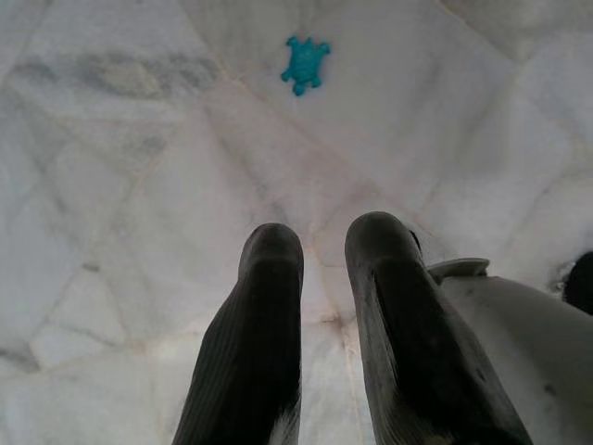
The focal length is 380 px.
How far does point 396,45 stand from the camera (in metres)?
0.596

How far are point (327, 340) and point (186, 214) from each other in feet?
1.070

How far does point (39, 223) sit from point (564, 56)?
0.930 meters

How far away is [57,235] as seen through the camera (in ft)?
2.280

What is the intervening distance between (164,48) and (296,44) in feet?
0.746

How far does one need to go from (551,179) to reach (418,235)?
222 mm

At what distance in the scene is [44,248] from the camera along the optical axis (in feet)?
2.298

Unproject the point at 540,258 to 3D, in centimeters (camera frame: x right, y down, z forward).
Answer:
(38.6, 5.8, 60.1)

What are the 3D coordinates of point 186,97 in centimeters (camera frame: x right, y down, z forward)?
(-19.0, -21.0, 64.2)

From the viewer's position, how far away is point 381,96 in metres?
0.604

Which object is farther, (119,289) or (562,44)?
(119,289)

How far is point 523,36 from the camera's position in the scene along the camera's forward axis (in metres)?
0.580

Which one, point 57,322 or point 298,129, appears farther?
point 57,322

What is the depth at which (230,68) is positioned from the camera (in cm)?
62.8

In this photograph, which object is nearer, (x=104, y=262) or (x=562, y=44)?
(x=562, y=44)

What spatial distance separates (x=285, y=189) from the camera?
2.083ft

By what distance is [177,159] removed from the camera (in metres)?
0.654

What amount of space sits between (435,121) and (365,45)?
16.4 centimetres

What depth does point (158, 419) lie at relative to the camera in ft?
2.300

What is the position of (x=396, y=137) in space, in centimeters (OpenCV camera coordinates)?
(15.6, -13.5, 60.7)

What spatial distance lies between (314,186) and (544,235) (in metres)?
0.374
